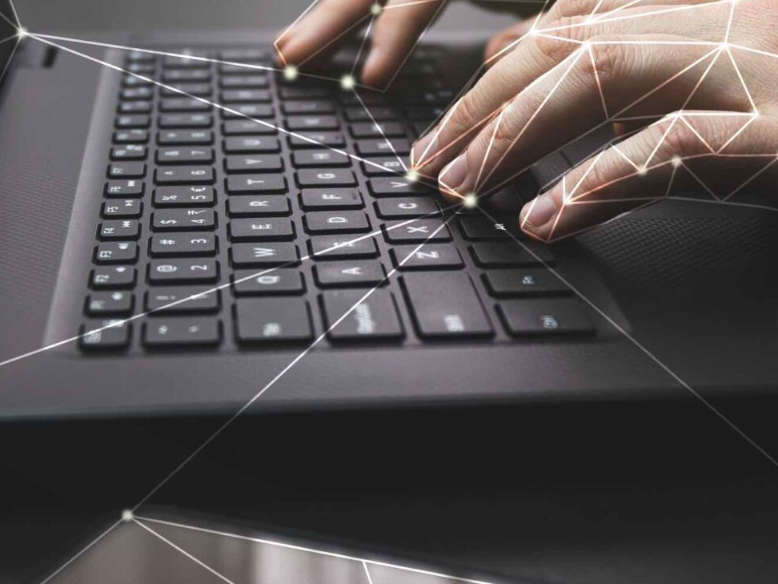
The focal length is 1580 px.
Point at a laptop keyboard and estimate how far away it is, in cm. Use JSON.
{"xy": [295, 222], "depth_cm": 32.3}
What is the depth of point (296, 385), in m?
0.266
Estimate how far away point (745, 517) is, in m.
0.260
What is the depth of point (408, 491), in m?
0.263
